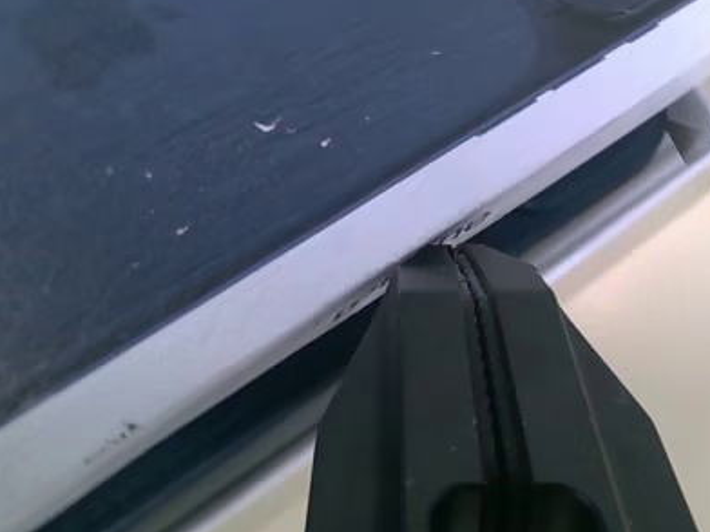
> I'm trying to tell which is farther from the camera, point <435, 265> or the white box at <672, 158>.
the white box at <672, 158>
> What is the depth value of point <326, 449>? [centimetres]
around 6.7 centimetres
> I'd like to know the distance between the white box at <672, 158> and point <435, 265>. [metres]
around 0.071 metres
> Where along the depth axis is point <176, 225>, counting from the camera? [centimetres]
around 8.8 centimetres
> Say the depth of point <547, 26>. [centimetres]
around 10.2 centimetres
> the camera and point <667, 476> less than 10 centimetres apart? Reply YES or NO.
YES
